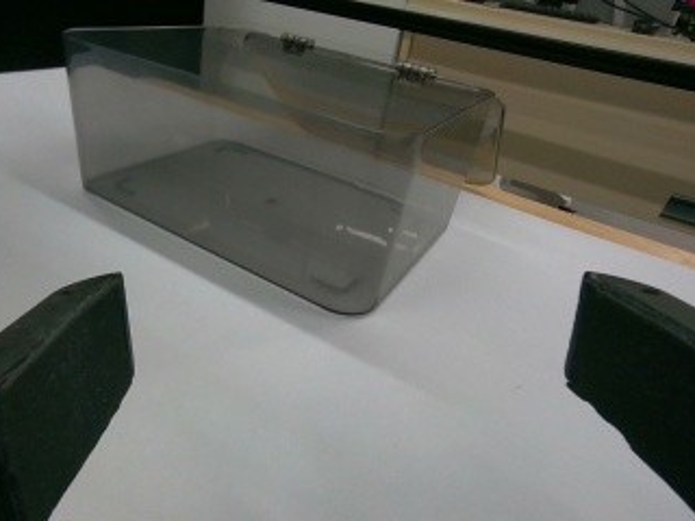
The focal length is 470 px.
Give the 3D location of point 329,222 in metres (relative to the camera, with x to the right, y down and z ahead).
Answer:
(-0.009, -0.018, 0.221)

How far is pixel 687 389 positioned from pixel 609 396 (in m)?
0.016

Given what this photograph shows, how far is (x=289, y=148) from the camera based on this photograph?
0.214m

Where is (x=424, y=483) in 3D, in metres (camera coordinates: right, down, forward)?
(0.028, 0.082, 0.175)

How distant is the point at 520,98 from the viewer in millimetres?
1328

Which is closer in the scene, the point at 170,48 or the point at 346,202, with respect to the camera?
the point at 346,202

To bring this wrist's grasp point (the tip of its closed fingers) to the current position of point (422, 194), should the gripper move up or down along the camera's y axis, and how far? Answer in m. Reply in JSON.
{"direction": "up", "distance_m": 0.040}

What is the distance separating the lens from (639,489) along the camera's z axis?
19.1 cm

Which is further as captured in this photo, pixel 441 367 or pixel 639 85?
pixel 639 85

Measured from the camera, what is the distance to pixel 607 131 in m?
1.267

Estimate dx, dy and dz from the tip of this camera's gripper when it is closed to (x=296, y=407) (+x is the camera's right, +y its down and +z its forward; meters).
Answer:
(-0.020, 0.054, 0.080)

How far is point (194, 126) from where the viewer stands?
0.236 m

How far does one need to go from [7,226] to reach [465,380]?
0.873ft

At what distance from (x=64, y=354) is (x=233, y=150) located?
0.178m

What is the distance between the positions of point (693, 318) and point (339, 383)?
14.9 cm

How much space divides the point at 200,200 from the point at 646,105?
1.283m

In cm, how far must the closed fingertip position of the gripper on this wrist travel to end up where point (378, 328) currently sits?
13.7

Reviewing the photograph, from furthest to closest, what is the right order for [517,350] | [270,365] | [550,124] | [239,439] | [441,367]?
[550,124], [517,350], [441,367], [270,365], [239,439]

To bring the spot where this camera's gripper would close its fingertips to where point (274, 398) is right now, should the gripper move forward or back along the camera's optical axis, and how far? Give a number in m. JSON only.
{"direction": "forward", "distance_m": 0.082}

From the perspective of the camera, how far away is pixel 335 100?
0.377m

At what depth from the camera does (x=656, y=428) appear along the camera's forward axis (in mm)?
80

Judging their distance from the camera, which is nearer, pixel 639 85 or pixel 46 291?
pixel 46 291

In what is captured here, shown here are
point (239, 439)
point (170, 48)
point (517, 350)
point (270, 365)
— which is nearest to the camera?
point (239, 439)

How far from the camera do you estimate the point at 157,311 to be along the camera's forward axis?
223 millimetres

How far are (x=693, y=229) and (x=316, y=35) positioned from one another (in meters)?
1.173

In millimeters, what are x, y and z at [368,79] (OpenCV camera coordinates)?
(15, -137, 359)

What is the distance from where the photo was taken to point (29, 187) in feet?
0.977
